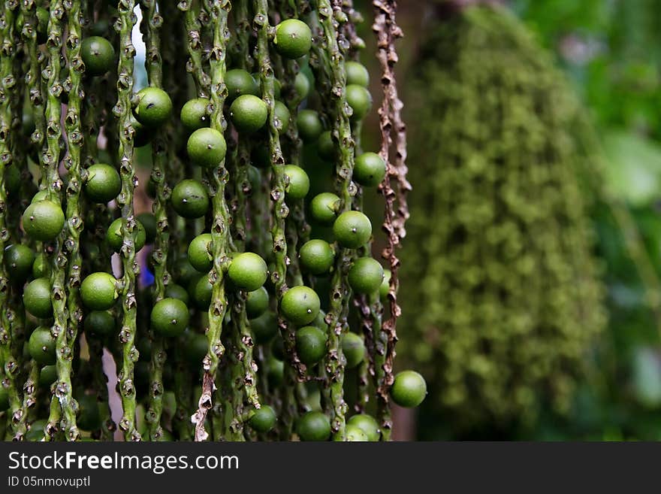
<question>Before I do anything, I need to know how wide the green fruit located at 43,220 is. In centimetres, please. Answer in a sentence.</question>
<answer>I'd estimate 1.5 cm.</answer>
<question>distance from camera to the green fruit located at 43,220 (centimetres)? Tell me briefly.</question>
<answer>Somewhere near 42.7 cm.</answer>
